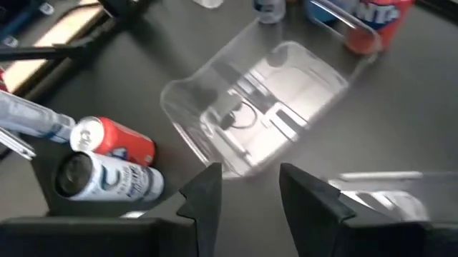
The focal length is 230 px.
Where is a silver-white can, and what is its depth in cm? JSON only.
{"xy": [96, 177], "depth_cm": 26.1}
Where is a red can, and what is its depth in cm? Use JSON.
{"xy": [99, 135], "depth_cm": 31.3}
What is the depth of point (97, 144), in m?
0.309
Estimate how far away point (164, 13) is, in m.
0.526
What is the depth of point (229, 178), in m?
0.373
